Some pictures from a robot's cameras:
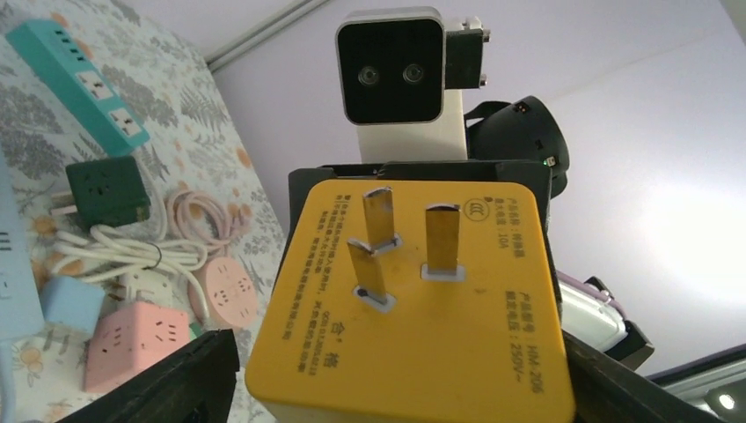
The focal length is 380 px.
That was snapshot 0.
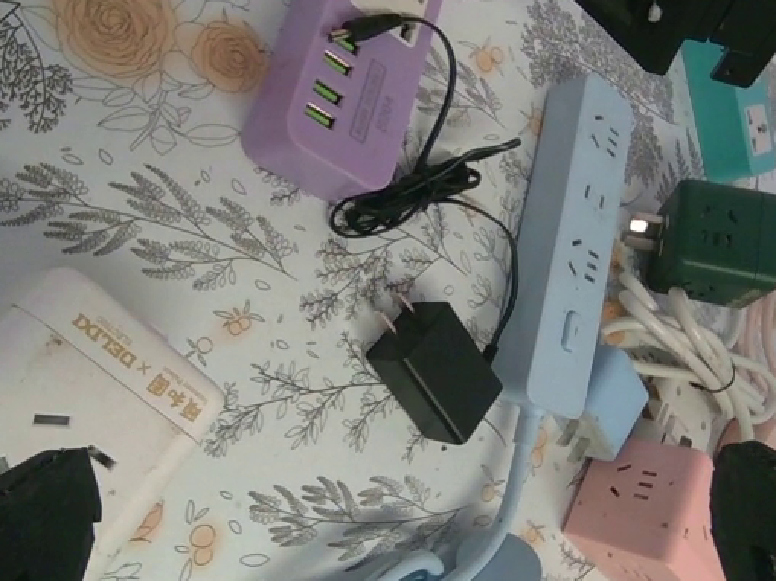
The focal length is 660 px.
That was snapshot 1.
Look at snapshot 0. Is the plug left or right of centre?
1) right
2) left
2

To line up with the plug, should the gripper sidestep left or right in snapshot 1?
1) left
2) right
2

